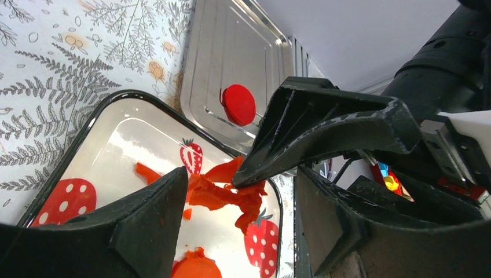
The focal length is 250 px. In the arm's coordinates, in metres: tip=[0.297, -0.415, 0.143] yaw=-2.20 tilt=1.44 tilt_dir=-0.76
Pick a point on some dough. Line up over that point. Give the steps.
Dough: pixel (231, 194)
Going straight down, the gripper lands at: (243, 172)
Gap right in the picture ≈ 0.011 m (as if seen from straight overhead; perspective puts the point's pixel left of the landing spot)
Gap up in the picture ≈ -0.006 m
Picture right, in the arm's axes = (cos(yaw), sin(yaw)) = (cos(-2.20), sin(-2.20)) = (-0.589, -0.808)
Picture up, in the arm's axes = (-sin(yaw), cos(yaw)) = (0.808, -0.589)
Move = gap right × picture right + gap up × picture up = 0.011 × (-0.589, -0.808) + (-0.006) × (0.808, -0.589) = (-0.011, -0.005) m
Goal = tip + move = (0.297, -0.415) + (-0.011, -0.005) = (0.286, -0.420) m
Length of the move = √((-0.011)² + (-0.005)²) = 0.012 m
Lined up already (within 0.02 m)? 0.012 < 0.02, so yes
